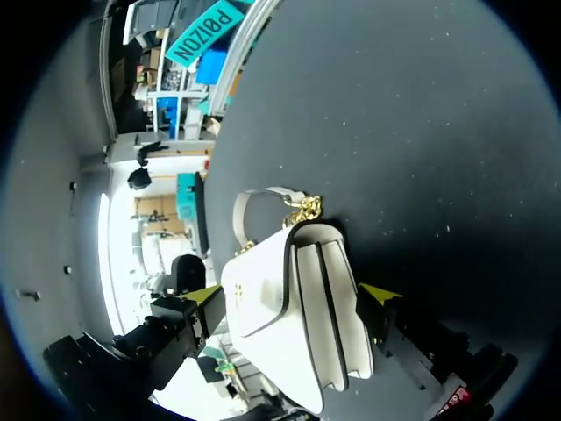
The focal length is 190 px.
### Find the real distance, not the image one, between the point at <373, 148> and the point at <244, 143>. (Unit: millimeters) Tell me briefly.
~251 millimetres

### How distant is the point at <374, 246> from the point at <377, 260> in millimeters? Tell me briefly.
Roughly 10 millimetres in a straight line.

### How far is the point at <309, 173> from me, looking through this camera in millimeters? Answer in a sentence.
The camera is 158 millimetres from the point at <309, 173>.

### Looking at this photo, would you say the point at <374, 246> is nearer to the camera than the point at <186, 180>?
Yes.

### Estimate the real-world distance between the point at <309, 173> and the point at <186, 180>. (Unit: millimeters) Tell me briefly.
approx 1533 millimetres

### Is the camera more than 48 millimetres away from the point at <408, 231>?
Yes.

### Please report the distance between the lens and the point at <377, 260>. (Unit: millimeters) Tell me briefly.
About 106 millimetres from the camera.

